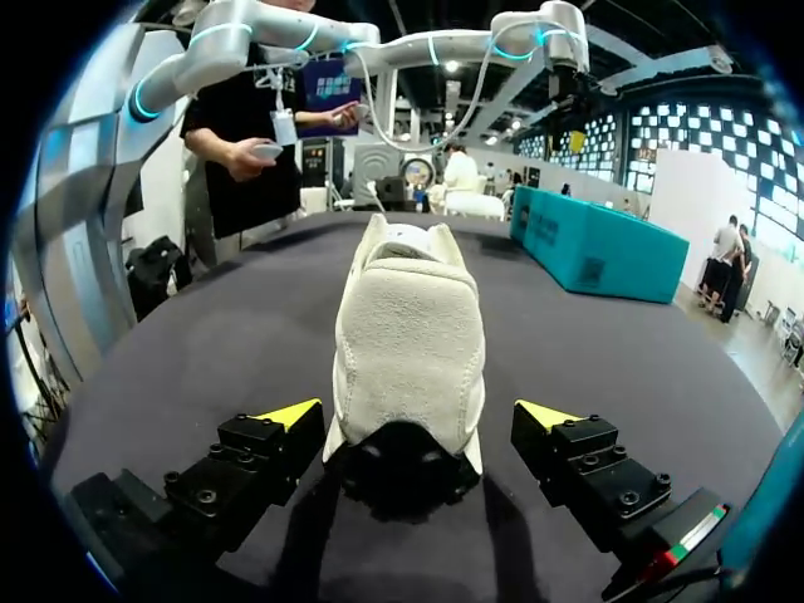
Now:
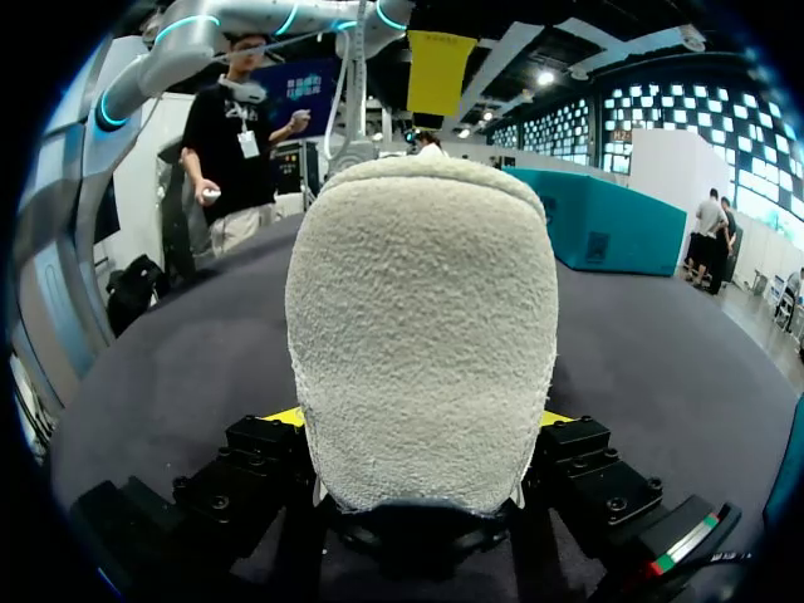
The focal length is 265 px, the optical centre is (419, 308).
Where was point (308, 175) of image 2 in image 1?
[333, 170]
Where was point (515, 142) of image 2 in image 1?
[542, 153]
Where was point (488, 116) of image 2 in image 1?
[516, 124]
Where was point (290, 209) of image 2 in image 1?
[314, 203]
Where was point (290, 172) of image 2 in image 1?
[316, 166]
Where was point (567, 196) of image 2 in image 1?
[568, 221]
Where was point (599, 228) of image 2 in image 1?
[596, 253]
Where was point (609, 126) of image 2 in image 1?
[636, 143]
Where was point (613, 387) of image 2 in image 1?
[572, 401]
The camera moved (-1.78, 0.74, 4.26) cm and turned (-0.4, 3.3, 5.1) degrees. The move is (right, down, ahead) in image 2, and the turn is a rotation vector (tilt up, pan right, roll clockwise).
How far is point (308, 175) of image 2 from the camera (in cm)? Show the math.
Same point in image 1: (333, 170)
Lens distortion: too large to triangulate
Depth ≈ 366.2 cm
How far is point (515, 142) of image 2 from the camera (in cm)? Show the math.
Same point in image 1: (542, 153)
Lens distortion: too large to triangulate
Depth ≈ 563.6 cm
